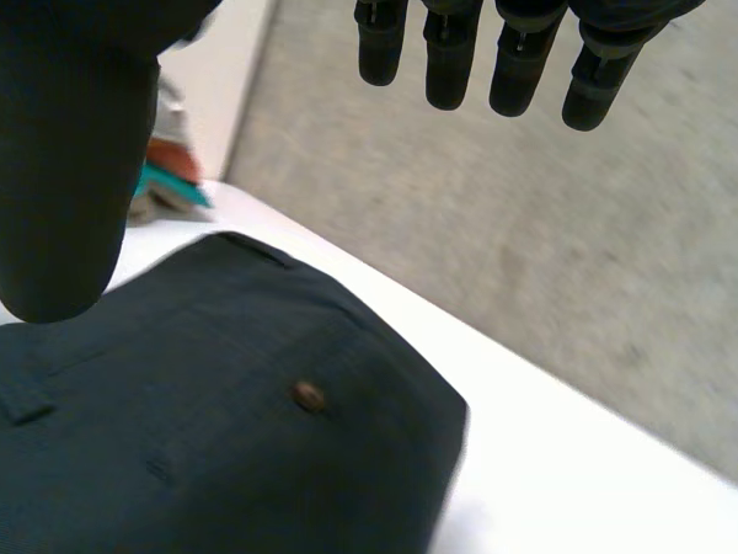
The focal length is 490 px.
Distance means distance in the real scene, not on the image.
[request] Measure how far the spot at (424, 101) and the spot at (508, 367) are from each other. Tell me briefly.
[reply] approx 15.8 inches
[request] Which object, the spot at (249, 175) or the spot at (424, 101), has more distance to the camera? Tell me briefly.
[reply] The spot at (249, 175) is farther.
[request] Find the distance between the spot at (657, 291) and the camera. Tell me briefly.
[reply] Looks like 22.2 inches.
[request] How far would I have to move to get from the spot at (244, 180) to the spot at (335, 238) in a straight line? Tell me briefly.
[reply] roughly 10.1 inches
